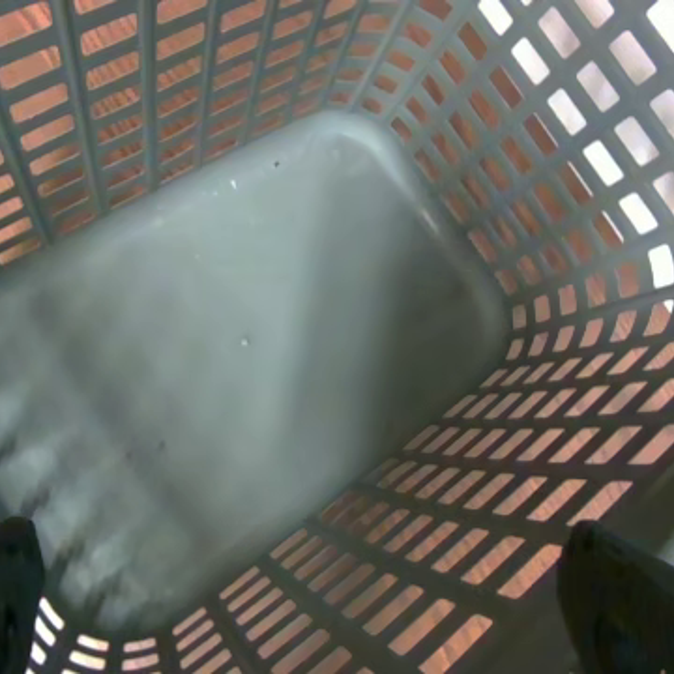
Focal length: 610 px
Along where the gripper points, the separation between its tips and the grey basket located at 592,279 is 9.8 inches.
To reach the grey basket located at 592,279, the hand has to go right.
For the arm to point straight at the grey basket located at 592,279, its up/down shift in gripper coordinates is 1.9 inches down.
